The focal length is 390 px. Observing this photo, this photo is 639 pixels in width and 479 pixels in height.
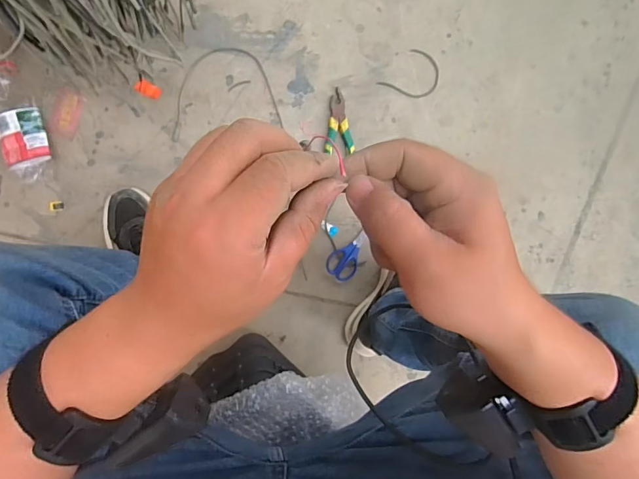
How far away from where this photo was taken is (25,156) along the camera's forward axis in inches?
25.10

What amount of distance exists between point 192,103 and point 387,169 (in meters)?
0.63

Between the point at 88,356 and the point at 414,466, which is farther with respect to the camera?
the point at 414,466

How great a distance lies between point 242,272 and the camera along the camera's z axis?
0.17 m

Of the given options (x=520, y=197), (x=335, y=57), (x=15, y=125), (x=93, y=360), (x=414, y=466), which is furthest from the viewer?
(x=520, y=197)

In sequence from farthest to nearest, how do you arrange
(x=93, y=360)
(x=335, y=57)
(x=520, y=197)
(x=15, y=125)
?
(x=520, y=197) > (x=335, y=57) > (x=15, y=125) > (x=93, y=360)

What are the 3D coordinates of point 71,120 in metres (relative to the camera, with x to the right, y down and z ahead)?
(-0.455, -0.218, 0.683)

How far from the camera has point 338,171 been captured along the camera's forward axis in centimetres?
20.8

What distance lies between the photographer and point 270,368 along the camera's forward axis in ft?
2.03

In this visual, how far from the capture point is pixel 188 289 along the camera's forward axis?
16.9 cm

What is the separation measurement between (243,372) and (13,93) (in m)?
0.63

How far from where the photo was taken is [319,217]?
7.74 inches

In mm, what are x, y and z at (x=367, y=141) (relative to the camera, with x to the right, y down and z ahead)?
(94, -198, 796)

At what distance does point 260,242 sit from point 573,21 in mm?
1043

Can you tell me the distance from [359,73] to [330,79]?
6.0 cm

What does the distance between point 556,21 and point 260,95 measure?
0.67 m

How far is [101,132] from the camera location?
0.69m

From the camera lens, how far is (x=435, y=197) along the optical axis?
201mm

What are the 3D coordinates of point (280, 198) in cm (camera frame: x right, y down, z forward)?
(-1.7, -1.8, 17.0)

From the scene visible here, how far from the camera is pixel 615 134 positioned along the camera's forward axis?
93.5 cm

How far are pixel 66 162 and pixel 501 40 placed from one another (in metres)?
0.92

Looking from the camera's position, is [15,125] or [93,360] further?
[15,125]

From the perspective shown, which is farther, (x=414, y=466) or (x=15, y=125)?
(x=15, y=125)
